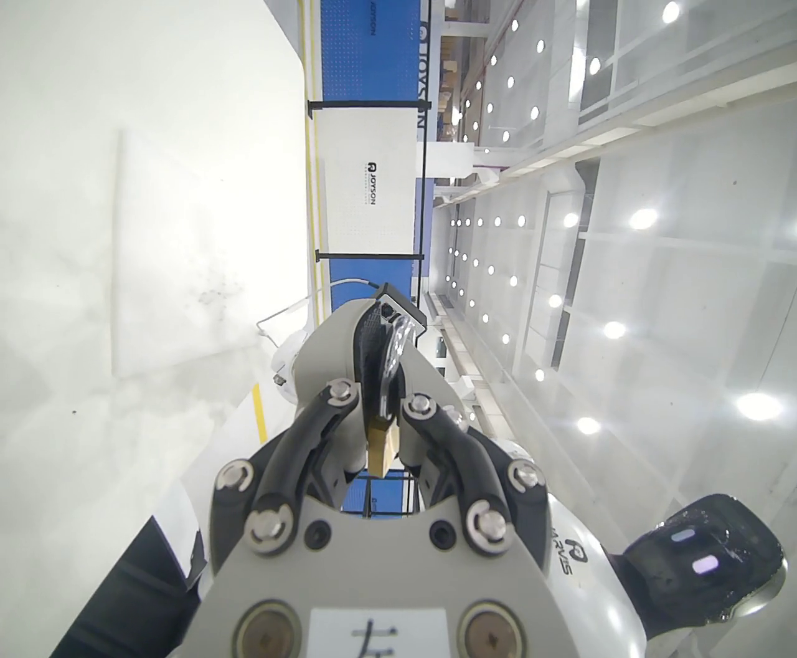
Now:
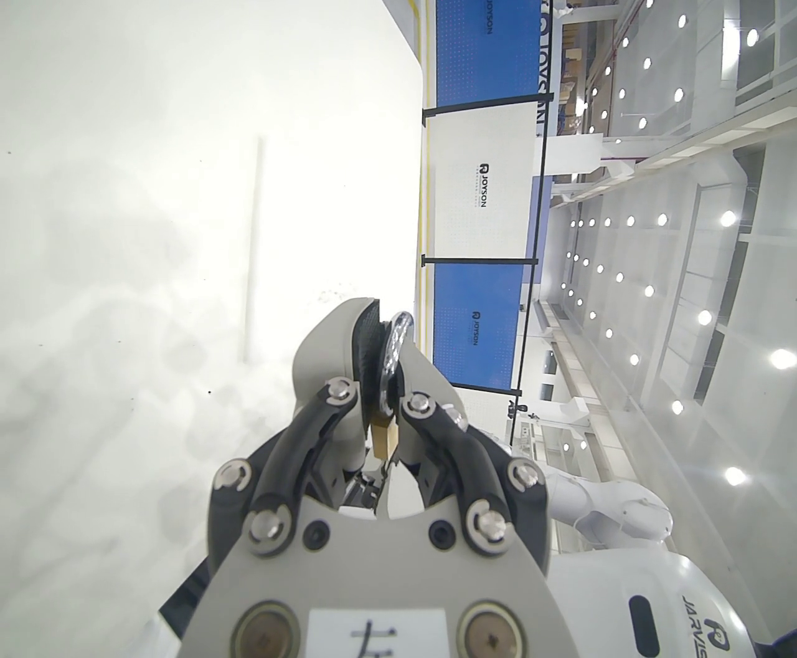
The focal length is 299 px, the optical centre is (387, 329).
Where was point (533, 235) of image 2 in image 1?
[419, 232]
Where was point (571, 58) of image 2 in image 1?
[448, 69]
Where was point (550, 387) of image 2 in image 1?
[442, 370]
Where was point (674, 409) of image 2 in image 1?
[537, 377]
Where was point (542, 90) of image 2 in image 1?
[422, 96]
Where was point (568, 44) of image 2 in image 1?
[446, 56]
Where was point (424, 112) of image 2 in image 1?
[311, 104]
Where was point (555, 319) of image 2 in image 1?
[443, 308]
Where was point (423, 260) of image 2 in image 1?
[317, 255]
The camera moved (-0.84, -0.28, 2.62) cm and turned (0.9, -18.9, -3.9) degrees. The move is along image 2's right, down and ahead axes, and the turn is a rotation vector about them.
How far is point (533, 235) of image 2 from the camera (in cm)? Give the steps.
Same point in image 1: (419, 232)
Lens distortion: small
Without the rotation = (419, 232) rotated by (-0.9, 18.9, 3.9) degrees = (533, 234)
Parallax in y = 234 − 235 = -1 px, too small to triangulate
Depth ≈ 277.0 cm
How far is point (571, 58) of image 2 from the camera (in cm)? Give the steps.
Same point in image 1: (448, 69)
Lens distortion: too large to triangulate
Depth ≈ 645.1 cm
